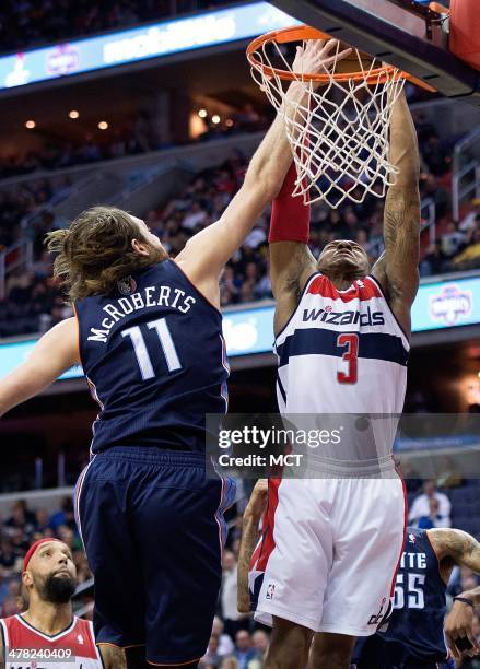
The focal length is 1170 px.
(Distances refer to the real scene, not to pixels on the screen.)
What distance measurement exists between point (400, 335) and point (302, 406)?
1.60 feet

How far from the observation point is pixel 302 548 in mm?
4383

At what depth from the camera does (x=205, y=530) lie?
3572 millimetres

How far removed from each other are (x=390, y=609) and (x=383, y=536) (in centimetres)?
34

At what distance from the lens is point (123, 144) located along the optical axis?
79.0 ft

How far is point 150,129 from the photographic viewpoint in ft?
80.4

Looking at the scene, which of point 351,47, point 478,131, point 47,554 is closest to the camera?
point 351,47

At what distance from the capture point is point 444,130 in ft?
65.5

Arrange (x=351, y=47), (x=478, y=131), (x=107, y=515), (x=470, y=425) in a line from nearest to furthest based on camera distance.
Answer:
(x=107, y=515) < (x=351, y=47) < (x=470, y=425) < (x=478, y=131)

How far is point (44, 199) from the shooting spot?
23156mm

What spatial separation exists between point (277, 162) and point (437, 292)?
11587 mm

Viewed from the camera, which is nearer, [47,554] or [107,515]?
[107,515]

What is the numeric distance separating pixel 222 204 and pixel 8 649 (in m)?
14.6

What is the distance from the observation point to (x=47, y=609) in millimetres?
6414

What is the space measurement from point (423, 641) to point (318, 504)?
5.48 ft

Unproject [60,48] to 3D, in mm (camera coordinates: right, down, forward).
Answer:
(-3328, -5307, 21672)

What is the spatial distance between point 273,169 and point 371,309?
0.81 metres

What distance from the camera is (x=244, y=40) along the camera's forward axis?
20.0 meters

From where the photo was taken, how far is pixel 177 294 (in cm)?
379

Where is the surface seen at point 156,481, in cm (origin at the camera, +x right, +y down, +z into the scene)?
(-25, 45, 355)

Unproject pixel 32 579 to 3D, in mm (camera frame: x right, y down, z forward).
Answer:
(-1134, 1340, 6375)

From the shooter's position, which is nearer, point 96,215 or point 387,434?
point 96,215

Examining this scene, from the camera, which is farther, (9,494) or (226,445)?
(9,494)
